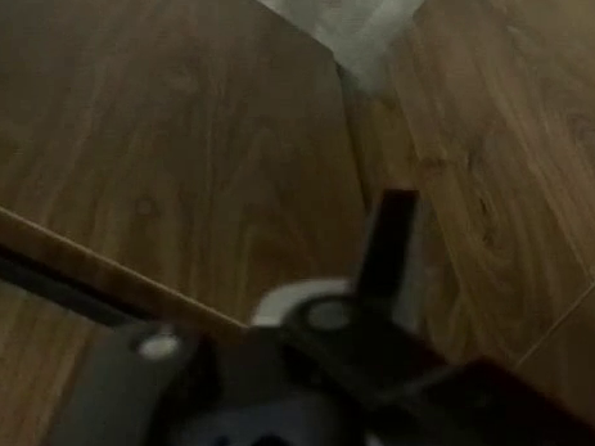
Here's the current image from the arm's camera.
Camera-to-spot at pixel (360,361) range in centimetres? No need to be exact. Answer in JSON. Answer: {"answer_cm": 11}
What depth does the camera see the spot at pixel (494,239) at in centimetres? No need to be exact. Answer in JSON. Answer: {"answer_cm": 69}
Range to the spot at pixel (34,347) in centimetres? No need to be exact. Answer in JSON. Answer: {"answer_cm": 45}
